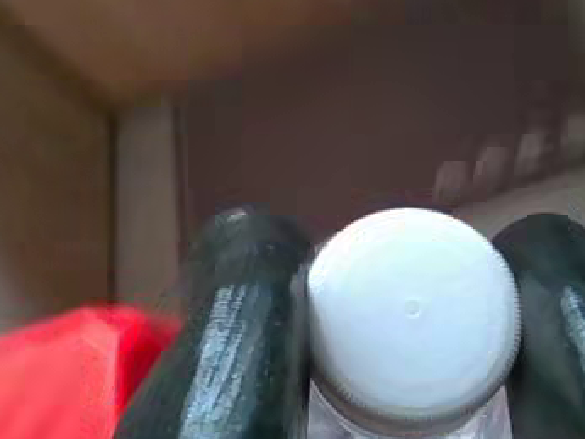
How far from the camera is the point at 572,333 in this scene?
66mm

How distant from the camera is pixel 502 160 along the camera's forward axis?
99.2 centimetres

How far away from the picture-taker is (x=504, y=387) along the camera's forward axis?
8.7 cm

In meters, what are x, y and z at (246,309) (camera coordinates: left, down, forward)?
(0.005, 0.009, 0.071)

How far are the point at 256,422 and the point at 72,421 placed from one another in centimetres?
58.9

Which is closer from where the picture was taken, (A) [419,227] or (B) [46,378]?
(A) [419,227]

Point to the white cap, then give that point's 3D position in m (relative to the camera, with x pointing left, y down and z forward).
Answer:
(409, 312), at (-0.014, 0.011, 0.079)

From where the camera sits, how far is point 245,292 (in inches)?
2.87

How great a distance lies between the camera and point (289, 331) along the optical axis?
0.07 metres

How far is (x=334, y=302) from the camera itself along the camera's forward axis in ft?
0.27

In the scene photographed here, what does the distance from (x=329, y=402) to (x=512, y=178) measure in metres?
0.94

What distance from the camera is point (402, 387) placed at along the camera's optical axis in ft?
0.25

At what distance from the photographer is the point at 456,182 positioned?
3.312 feet

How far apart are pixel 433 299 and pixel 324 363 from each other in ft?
0.05

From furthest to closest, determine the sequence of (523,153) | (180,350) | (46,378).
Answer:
(523,153) → (46,378) → (180,350)

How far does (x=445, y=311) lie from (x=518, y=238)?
1.6 centimetres

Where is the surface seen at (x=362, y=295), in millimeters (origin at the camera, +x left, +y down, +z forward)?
(-8, 9, 81)

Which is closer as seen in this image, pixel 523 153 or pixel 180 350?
pixel 180 350
